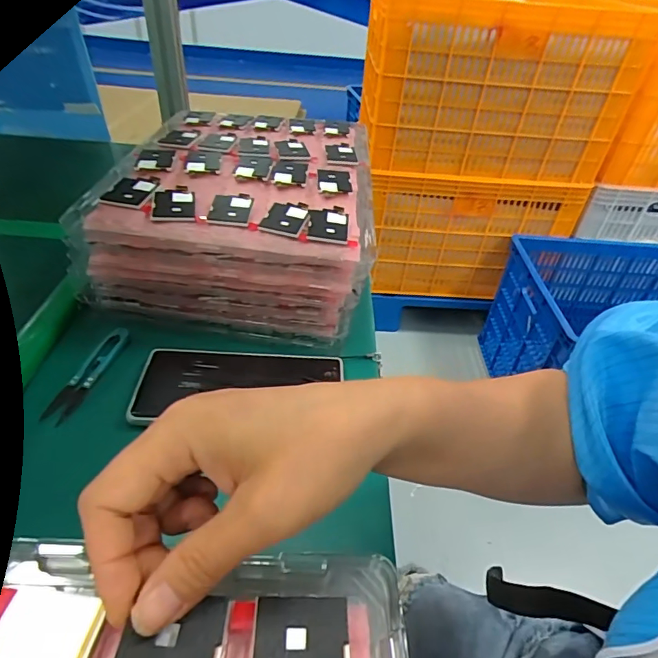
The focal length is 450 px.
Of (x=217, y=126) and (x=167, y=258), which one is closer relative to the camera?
(x=167, y=258)

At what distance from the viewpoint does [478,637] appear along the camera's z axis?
36.9 centimetres

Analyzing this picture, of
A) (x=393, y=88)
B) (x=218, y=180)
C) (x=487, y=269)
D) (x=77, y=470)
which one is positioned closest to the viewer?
(x=77, y=470)

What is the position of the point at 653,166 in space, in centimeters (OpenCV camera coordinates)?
(87.1, -43.6, 121.5)

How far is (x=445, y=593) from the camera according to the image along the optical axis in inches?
16.53

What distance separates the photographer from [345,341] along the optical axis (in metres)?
0.410

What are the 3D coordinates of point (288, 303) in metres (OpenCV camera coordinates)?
(-0.037, -0.023, 0.407)

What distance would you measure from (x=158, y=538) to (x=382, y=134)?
1134 millimetres

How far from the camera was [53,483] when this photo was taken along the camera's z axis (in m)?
0.314

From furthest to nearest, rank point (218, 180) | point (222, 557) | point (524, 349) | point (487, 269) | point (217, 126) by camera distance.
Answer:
point (487, 269) > point (524, 349) > point (217, 126) > point (218, 180) > point (222, 557)

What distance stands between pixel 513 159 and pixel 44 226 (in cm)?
110.1

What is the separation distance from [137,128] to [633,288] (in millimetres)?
1617

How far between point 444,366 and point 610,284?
56.8 cm

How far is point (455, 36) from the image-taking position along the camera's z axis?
3.487ft

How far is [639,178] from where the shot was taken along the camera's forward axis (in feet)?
4.056

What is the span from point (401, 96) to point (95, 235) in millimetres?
934

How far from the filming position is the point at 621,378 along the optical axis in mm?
247

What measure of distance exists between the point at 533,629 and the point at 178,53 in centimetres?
86.6

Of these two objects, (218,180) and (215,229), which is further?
(218,180)

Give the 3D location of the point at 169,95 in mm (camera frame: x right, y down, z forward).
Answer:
(-269, -394, 763)

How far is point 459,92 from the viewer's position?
3.568ft

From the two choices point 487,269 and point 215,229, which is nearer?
point 215,229

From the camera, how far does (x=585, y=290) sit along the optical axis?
1.417 metres
